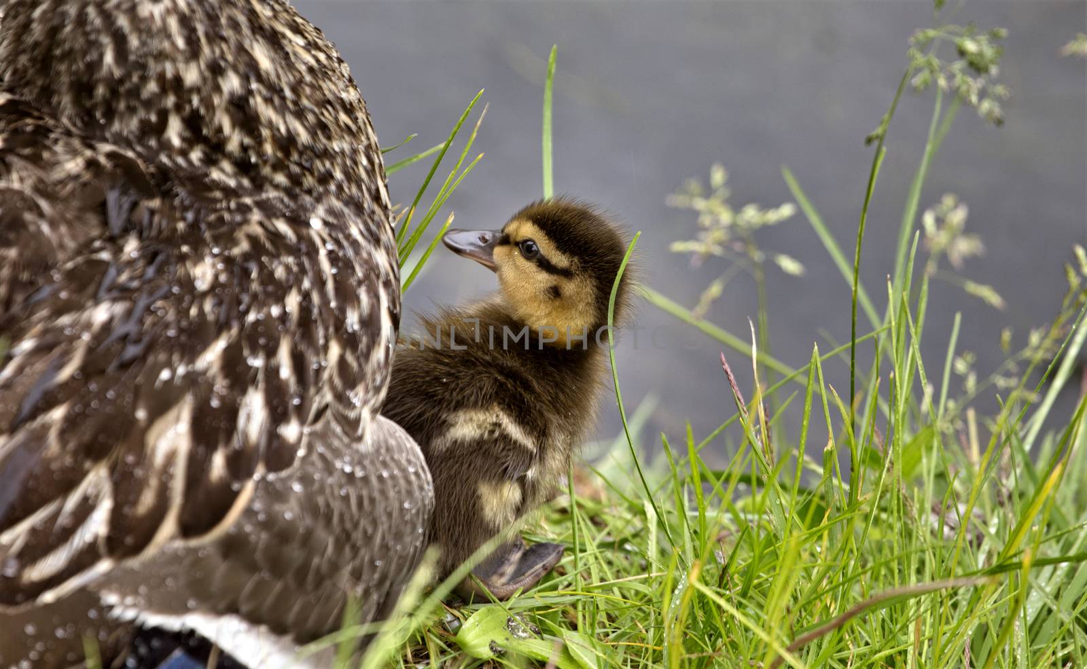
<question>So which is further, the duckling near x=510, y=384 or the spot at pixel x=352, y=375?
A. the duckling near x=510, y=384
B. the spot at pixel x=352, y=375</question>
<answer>A.</answer>
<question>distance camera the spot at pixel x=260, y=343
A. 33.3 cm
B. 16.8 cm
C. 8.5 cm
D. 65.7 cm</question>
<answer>A.</answer>
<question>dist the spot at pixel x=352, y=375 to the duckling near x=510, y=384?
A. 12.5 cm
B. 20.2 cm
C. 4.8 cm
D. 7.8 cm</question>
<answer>D.</answer>
